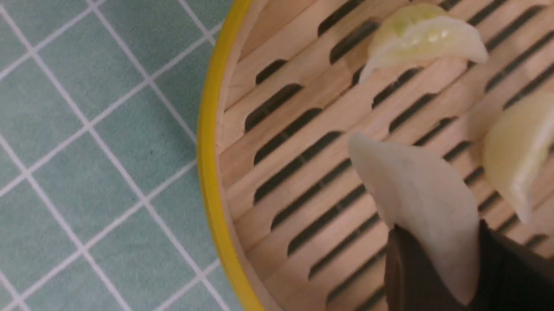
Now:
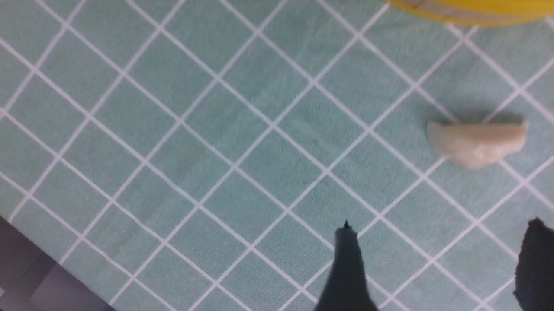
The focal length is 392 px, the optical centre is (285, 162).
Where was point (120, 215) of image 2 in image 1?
out of view
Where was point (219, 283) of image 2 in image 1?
out of view
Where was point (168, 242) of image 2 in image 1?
out of view
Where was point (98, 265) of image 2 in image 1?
out of view
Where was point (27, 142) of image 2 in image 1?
out of view
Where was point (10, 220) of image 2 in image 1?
out of view
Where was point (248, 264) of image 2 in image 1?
out of view
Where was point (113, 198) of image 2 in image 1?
out of view
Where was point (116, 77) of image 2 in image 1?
out of view
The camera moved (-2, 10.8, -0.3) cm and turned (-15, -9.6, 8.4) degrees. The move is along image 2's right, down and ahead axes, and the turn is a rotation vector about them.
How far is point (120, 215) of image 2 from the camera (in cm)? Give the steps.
In image 1: out of view, so can't triangulate
Depth ≈ 28.4 cm
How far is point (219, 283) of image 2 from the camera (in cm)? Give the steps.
In image 1: out of view, so can't triangulate
Depth ≈ 28.9 cm
